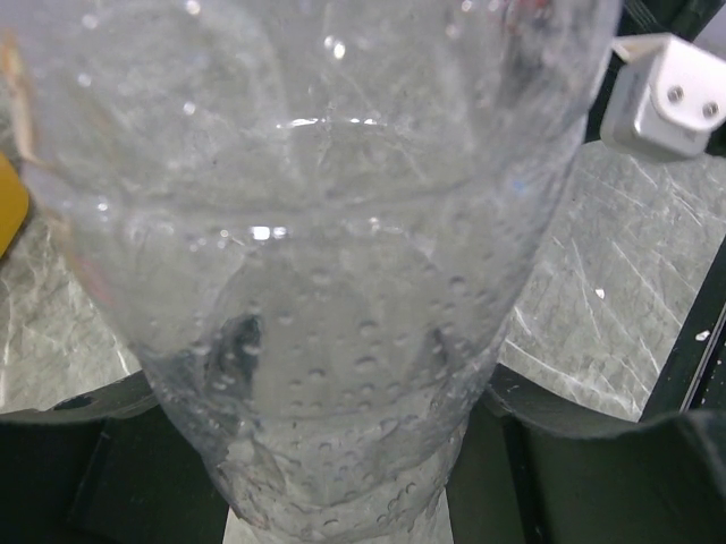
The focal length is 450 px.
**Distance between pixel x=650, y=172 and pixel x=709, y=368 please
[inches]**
About 7.9 inches apart.

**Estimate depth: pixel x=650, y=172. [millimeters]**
Estimated at 450 millimeters.

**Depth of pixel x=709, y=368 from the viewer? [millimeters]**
It's roughly 368 millimeters from the lens.

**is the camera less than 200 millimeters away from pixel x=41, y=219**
No.

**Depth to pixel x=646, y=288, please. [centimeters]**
The depth is 39.2 centimeters.

